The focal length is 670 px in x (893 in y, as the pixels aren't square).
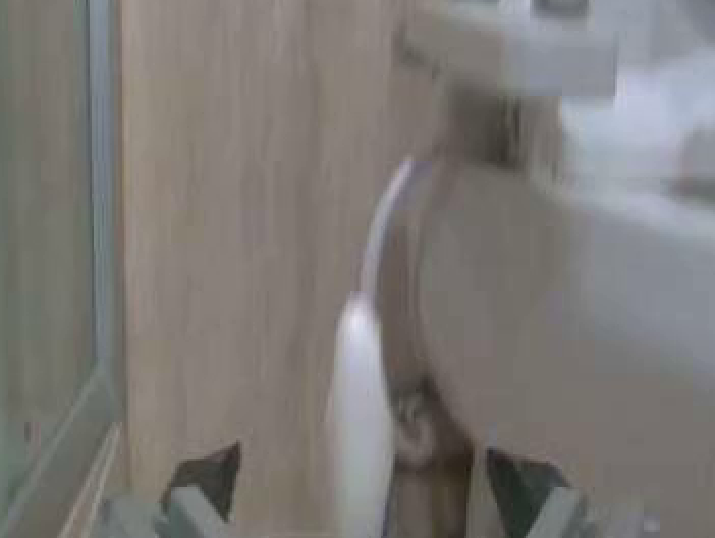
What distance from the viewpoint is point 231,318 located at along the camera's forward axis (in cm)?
79.1

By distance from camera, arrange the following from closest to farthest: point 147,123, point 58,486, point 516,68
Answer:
point 516,68 → point 58,486 → point 147,123

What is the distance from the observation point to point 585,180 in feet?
1.52

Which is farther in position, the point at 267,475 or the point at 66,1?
the point at 267,475

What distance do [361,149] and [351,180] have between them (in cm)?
3.0

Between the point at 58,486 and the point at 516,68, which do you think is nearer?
the point at 516,68

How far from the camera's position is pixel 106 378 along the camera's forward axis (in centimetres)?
78.2

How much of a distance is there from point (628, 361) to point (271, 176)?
0.48 meters

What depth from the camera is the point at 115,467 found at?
0.79m

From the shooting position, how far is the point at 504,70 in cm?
46.7

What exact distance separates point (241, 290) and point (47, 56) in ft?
0.93

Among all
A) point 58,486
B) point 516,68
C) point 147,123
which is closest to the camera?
point 516,68

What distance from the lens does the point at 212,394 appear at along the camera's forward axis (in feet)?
2.61

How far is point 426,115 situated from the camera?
806 millimetres

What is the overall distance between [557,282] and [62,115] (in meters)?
0.53

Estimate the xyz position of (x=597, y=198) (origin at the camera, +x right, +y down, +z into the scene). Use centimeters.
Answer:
(16.1, -3.5, 44.5)

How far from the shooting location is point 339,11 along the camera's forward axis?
77.9 centimetres

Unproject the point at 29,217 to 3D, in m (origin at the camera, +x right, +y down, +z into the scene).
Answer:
(-0.307, -0.036, 0.608)

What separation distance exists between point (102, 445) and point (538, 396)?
21.52 inches

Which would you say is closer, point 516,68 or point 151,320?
point 516,68

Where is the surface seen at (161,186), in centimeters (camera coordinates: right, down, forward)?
(-23.1, -7.3, 77.3)

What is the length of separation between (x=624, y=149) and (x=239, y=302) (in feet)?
1.56

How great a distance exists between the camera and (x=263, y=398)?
2.646ft
